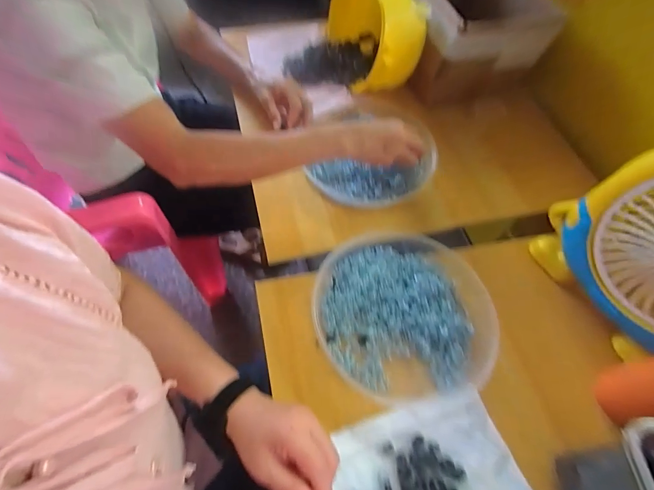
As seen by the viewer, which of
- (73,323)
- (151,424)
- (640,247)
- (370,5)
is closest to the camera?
(73,323)

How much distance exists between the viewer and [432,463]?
1.300 feet

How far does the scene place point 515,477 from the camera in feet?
1.30

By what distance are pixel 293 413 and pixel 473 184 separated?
60.2 cm

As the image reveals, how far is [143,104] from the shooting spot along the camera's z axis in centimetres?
38.9

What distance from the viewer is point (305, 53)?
2.413ft

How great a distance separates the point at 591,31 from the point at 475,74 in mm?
197

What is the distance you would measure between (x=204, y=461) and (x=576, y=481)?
41.0cm

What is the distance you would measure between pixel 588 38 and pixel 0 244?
34.78 inches

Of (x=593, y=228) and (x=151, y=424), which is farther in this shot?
(x=593, y=228)

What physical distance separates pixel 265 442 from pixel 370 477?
0.440ft

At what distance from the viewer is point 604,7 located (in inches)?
24.30

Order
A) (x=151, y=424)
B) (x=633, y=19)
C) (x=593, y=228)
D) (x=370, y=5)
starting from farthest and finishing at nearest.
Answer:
(x=370, y=5), (x=633, y=19), (x=593, y=228), (x=151, y=424)

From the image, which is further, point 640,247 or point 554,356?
point 554,356

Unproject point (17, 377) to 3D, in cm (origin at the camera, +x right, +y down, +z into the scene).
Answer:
(-18.5, 7.9, 18.9)

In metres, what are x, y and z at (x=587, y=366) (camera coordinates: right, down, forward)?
(0.333, 0.158, 0.487)

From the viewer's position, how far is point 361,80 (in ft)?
2.20

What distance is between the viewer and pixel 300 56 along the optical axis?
736mm

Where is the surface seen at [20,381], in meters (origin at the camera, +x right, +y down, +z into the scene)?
(-0.184, 0.082, 0.191)

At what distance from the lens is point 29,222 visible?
0.787 feet

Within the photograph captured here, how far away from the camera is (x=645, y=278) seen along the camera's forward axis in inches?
17.25

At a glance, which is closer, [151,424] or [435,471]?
[151,424]

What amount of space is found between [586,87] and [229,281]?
0.98 meters
